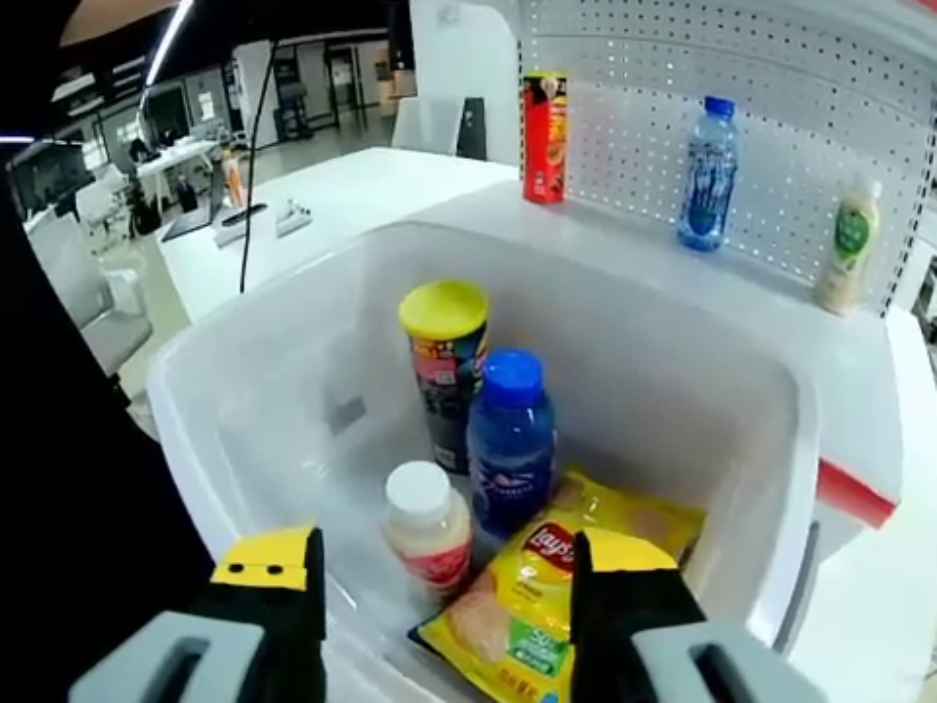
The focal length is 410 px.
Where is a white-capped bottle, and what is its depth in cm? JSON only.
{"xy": [430, 532], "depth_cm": 23.2}
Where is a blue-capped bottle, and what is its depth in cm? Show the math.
Pixel: (512, 440)
Edges: (467, 445), (555, 445)
Span in the image = 555 - 467 = 88 px
Actual span ~ 6.4 cm
Distance from the camera = focal length * actual span / span in the image = 410 * 6.4 / 88 = 29.8 cm
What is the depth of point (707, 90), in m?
0.417
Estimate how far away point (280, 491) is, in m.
0.379
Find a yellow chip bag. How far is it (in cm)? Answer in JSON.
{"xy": [533, 618], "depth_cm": 20.9}
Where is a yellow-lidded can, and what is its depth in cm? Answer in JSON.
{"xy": [444, 362], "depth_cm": 32.0}
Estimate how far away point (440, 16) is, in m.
2.622
